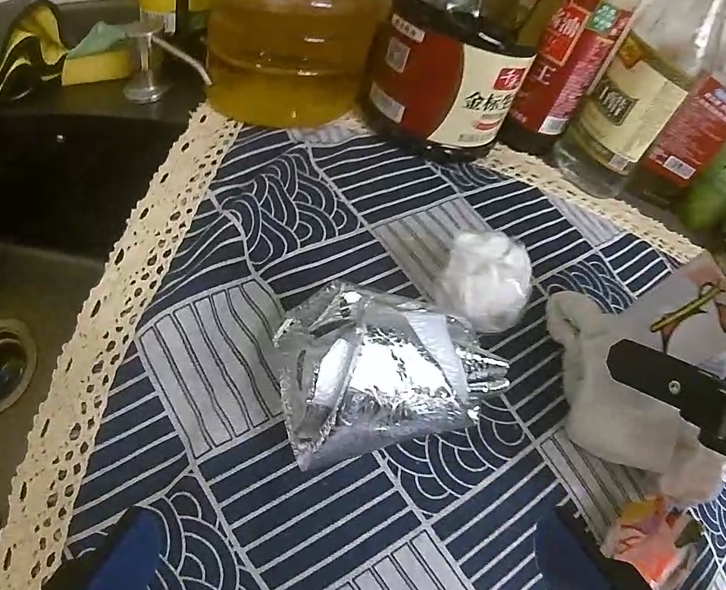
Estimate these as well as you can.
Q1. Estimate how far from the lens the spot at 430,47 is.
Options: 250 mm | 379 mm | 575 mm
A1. 250 mm

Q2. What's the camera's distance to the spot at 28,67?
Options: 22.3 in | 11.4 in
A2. 11.4 in

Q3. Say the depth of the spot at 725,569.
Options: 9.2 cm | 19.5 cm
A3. 19.5 cm

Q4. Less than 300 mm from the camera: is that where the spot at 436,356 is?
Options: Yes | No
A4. Yes

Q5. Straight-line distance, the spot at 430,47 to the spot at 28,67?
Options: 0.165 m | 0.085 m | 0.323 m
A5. 0.323 m

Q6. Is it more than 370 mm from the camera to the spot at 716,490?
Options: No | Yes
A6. No

